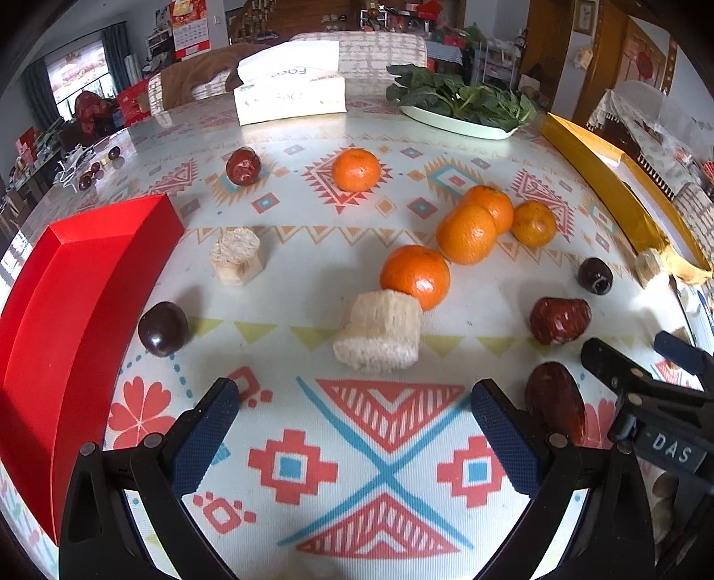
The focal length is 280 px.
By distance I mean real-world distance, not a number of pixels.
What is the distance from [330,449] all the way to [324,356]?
4.3cm

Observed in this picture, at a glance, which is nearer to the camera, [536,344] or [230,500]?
[230,500]

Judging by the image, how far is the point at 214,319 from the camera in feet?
0.44

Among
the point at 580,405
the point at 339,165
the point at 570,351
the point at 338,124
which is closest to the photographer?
the point at 580,405

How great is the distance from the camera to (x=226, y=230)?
6.75 inches

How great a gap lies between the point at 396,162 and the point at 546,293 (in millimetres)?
164

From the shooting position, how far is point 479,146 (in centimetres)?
25.4

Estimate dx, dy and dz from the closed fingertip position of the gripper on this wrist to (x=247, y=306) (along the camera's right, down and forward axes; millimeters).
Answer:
(-57, -32, 8)

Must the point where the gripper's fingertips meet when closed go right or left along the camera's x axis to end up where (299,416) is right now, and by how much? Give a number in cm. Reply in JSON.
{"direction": "left", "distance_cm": 2.4}

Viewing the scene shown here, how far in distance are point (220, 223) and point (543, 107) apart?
11.496ft

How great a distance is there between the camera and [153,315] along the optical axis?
10.8cm

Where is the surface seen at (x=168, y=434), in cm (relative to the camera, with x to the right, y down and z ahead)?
(-5.9, 4.2, 6.4)

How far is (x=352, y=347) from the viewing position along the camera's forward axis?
0.10 m

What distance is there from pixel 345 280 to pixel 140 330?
113 mm

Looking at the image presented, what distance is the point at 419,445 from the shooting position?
0.10 metres

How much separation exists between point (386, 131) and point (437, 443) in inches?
11.61

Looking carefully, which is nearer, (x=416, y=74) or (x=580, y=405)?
(x=580, y=405)

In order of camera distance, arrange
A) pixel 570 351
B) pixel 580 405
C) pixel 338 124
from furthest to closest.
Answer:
pixel 338 124, pixel 570 351, pixel 580 405

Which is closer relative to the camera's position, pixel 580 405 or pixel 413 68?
pixel 580 405

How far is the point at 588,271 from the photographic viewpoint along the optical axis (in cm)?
13.5

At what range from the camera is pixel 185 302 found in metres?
0.14

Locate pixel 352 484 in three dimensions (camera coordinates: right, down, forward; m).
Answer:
(-0.001, 0.074, 0.093)

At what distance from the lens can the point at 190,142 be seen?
0.918ft

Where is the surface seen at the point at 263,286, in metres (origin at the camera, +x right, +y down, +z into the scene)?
(-0.051, -0.008, 0.145)

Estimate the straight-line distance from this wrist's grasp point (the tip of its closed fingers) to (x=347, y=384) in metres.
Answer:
0.01

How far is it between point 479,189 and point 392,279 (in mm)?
96

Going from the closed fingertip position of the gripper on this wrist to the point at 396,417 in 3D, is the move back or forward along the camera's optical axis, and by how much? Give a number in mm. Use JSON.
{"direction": "back", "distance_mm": 22}
